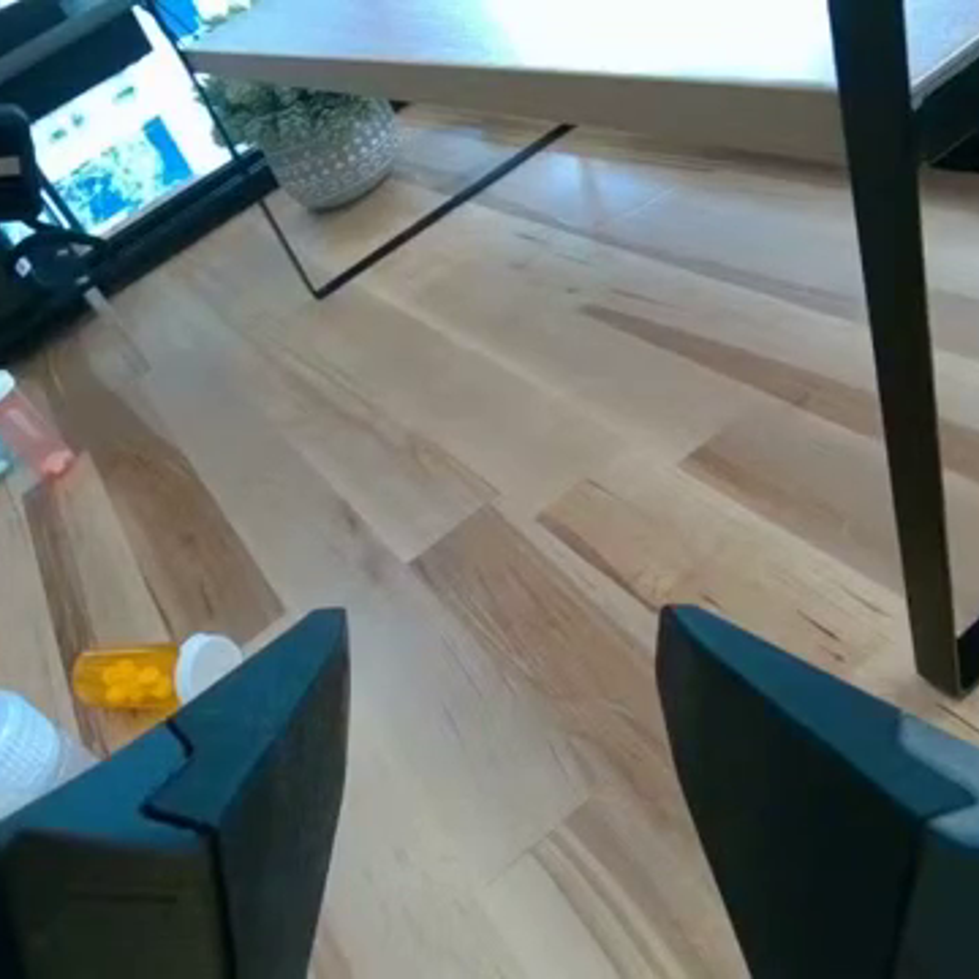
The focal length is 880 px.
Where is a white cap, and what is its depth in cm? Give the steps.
Location: (202, 656)
Edges: (176, 680), (230, 639)
Size in pixels = sqrt((230 - 176)**2 + (680 - 639)**2) = 68 px
Actual size ~ 2.2 cm
Distance = focal length * actual size / size in pixels = 880 * 2.2 / 68 = 28.5 cm
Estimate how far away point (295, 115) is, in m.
0.554
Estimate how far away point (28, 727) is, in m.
0.286
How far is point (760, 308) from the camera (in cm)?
33.8
